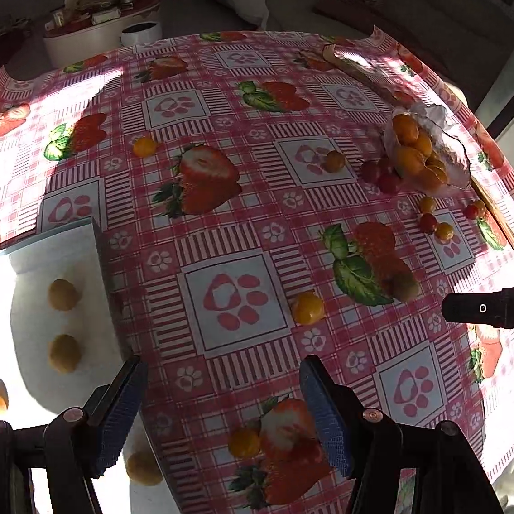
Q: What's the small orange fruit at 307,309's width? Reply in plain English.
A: roughly 24 millimeters
